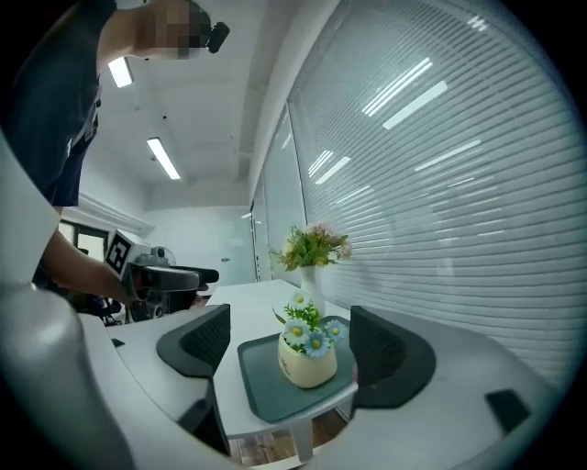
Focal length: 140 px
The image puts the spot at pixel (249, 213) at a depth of 302 centimeters.
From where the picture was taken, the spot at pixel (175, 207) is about 237 centimeters away.
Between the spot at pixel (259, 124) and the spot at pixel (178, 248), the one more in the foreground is the spot at pixel (259, 124).
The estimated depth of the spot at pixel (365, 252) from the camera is 43 centimeters.
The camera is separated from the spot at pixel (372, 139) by 35 centimeters.
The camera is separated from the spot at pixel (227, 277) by 263 centimeters.
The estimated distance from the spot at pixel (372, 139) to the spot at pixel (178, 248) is 327 centimeters.
